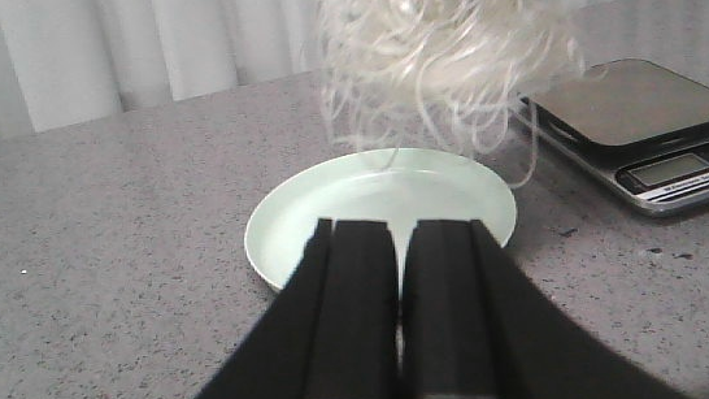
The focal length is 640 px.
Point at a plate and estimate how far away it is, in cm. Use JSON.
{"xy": [398, 186], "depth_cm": 49.4}
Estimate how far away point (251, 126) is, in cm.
64.5
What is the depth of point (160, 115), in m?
0.699
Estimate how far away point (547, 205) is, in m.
0.456
